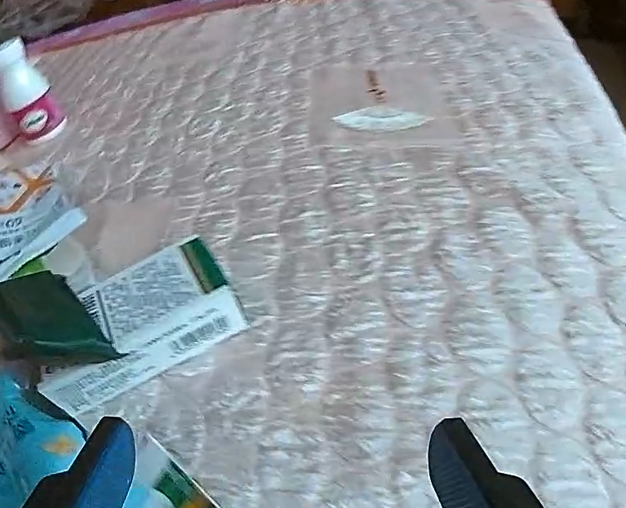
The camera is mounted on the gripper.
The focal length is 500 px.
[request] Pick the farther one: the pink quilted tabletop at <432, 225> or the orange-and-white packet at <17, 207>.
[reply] orange-and-white packet
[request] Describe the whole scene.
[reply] A pale pinkish surface with a quilted-looking pattern fills most of the view. Packets, cartons and a white bottle with a pink label are gathered along the left side, while the rest of the surface is mostly clear apart from a flat patch with a white shape and a small brown mark near the top. Two dark gripper fingers show at the bottom edge.
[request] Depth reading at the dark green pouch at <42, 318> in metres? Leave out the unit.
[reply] 0.205
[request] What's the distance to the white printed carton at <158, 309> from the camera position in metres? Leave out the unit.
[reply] 0.221
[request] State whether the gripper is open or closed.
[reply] The gripper is open, with its two dark fingers spread well apart.
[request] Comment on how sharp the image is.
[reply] The image is somewhat soft and blurry, so the small print on the packaging can't be read.
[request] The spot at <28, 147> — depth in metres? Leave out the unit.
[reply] 0.445
